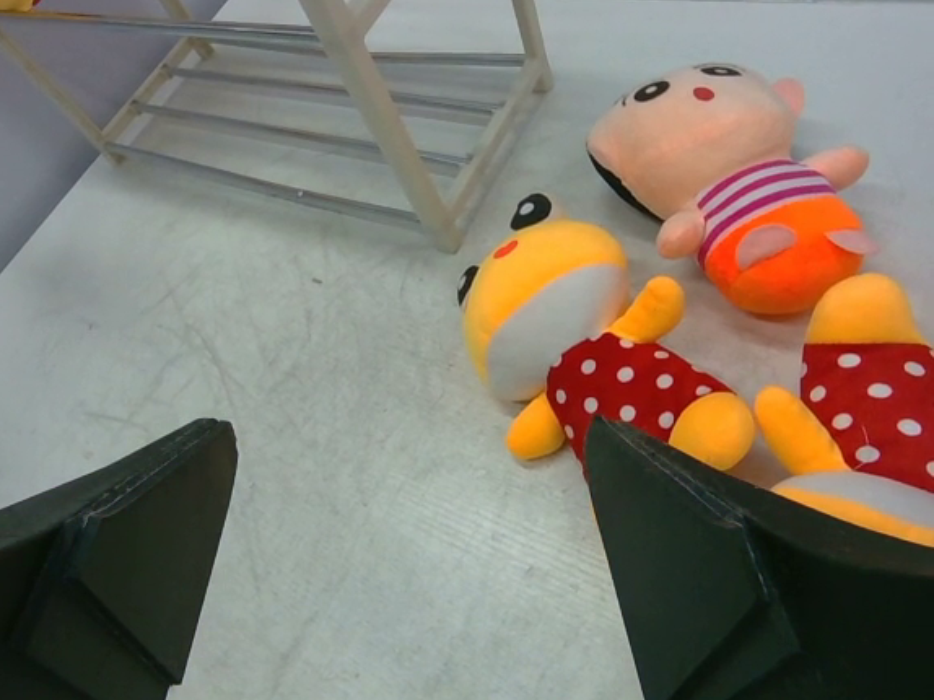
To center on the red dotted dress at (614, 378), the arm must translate right.
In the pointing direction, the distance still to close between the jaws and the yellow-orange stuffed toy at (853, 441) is 6.4cm.
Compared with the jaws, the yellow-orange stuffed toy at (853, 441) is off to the right.
